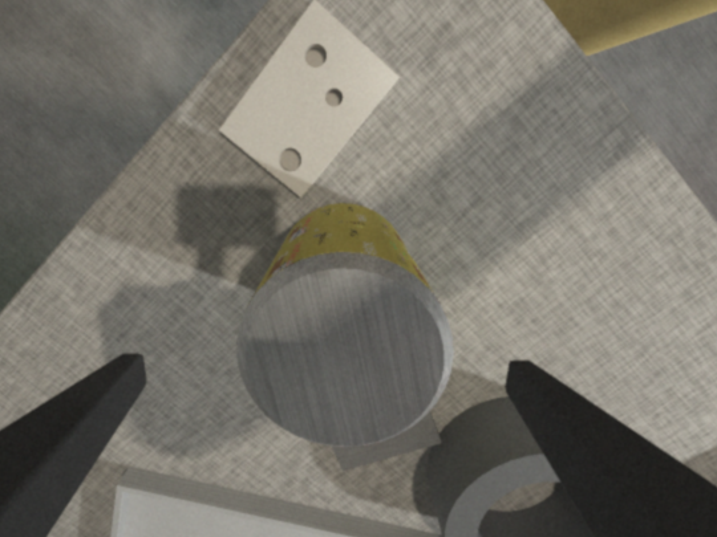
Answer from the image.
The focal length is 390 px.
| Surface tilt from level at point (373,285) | 0° |
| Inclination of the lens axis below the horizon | 71° |
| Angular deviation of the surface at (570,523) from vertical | 0° |
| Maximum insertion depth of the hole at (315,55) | 9 millimeters |
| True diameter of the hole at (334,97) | 9 millimeters |
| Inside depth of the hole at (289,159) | 9 millimeters |
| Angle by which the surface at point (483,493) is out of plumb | 90° |
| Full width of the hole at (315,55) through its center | 11 millimeters |
